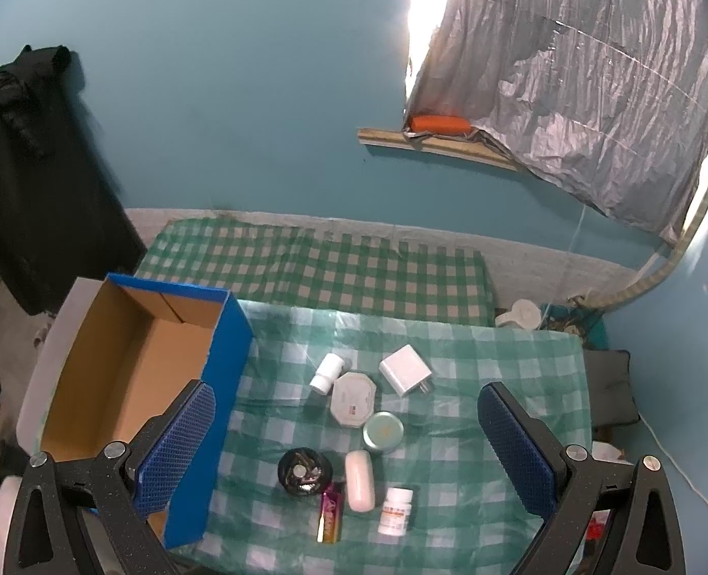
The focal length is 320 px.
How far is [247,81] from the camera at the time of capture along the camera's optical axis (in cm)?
63.9

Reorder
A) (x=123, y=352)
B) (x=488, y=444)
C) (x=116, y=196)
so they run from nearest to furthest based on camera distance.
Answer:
(x=488, y=444) → (x=123, y=352) → (x=116, y=196)

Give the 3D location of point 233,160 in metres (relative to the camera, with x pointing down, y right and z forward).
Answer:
(-0.387, -0.362, 0.852)

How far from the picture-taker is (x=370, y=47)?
548 mm

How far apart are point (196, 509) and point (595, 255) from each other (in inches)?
49.80

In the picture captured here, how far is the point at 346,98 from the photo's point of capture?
0.66 m

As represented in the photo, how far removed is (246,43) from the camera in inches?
21.68

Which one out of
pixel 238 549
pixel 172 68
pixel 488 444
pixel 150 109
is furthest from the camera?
pixel 150 109

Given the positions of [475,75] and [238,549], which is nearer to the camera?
[238,549]

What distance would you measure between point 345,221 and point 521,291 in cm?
72.9

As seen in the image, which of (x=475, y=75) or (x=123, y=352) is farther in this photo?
(x=475, y=75)

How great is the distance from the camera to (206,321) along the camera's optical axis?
1.375 ft

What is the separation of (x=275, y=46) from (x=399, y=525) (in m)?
0.90

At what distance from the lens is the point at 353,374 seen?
0.39 metres

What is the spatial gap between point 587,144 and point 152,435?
911mm

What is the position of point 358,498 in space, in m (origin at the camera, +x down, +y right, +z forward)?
(0.227, 0.006, 0.286)

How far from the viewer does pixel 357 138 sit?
2.461 feet

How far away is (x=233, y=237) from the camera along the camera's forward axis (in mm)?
1020

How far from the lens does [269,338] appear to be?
0.44 metres

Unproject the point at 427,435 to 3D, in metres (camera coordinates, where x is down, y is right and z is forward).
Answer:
(0.186, 0.094, 0.360)

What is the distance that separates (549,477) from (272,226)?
105.5 cm

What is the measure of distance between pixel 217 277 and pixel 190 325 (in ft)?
1.76

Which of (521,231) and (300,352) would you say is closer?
(300,352)
